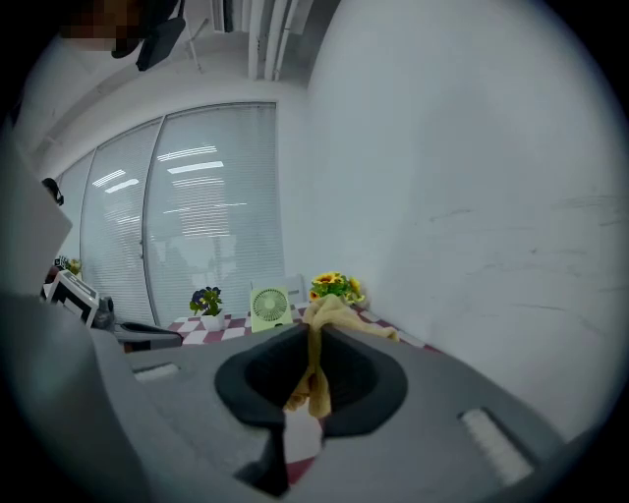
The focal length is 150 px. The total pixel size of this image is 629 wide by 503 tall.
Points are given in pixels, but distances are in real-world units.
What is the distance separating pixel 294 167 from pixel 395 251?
0.975 metres

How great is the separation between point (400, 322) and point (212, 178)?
135.3 cm

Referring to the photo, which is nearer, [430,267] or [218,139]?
[430,267]

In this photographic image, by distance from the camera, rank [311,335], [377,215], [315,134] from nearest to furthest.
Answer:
[311,335]
[377,215]
[315,134]

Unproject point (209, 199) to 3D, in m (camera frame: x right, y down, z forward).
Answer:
(-0.755, -0.363, 0.888)

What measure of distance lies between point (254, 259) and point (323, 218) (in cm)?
55.1

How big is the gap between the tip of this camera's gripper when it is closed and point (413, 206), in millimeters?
370

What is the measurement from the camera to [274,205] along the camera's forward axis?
1.017 m

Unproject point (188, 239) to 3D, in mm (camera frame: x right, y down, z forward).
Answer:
(-896, -83, 844)

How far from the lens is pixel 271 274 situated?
39.83 inches

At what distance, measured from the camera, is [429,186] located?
271mm

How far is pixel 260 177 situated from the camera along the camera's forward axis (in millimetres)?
989

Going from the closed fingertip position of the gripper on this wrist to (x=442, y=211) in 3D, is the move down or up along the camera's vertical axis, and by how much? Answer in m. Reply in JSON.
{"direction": "up", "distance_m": 0.137}

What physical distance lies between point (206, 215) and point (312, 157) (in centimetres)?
86.4

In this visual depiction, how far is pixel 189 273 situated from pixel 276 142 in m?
1.181

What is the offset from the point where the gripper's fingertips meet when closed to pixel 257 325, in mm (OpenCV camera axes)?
(-176, 181, 311)

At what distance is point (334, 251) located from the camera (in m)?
0.768

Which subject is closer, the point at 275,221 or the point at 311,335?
the point at 311,335

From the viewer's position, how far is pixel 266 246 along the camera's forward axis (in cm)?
100.4

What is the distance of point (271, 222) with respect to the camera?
101.1 cm

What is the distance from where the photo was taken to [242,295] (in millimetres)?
951

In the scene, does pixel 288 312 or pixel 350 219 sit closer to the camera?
pixel 288 312

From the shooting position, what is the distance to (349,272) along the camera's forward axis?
2.125 ft

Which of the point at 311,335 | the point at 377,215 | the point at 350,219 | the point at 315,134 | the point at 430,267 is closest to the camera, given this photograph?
the point at 311,335

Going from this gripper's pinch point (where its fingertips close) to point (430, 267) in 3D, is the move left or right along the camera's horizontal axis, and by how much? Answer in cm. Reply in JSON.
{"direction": "right", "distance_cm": 27.3}

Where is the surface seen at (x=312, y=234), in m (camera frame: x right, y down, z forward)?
(-0.030, -0.120, 1.051)

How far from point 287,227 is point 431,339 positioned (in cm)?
96.4
